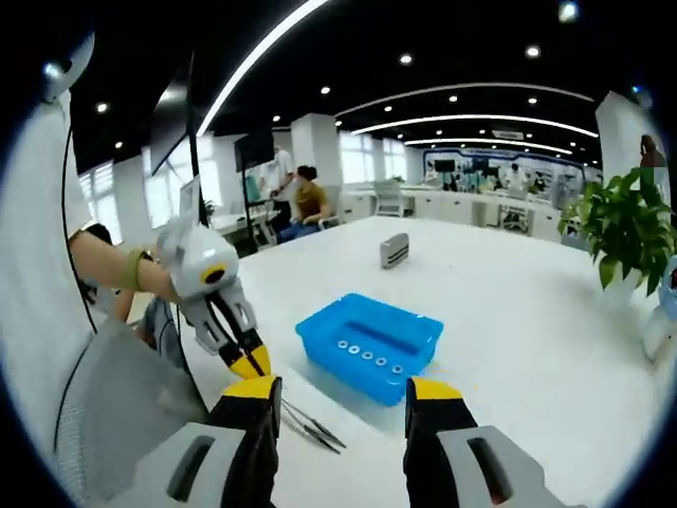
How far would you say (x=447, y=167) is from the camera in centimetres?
418.1

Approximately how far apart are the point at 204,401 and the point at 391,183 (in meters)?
2.949

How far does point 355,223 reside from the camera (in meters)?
1.158

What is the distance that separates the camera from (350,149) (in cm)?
494.9

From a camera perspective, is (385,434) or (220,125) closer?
(385,434)

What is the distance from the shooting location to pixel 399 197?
272.8 cm

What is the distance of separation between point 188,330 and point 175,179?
413.7cm

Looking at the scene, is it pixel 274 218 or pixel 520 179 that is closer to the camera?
pixel 274 218

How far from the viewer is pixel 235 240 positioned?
2515 mm

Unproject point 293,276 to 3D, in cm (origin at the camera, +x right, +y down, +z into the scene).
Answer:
(-12.8, 1.4, 59.3)

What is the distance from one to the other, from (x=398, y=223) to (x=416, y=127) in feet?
17.012

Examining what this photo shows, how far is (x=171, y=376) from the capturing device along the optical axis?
8.87 inches

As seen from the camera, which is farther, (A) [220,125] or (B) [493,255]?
(A) [220,125]

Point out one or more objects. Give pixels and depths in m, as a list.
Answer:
- container (355, 379): 0.239 m

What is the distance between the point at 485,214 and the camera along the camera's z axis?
2607 millimetres

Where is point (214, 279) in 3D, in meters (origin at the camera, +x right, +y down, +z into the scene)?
(-0.124, 0.008, 0.194)

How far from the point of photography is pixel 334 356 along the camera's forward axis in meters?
0.250

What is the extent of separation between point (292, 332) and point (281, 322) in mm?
44
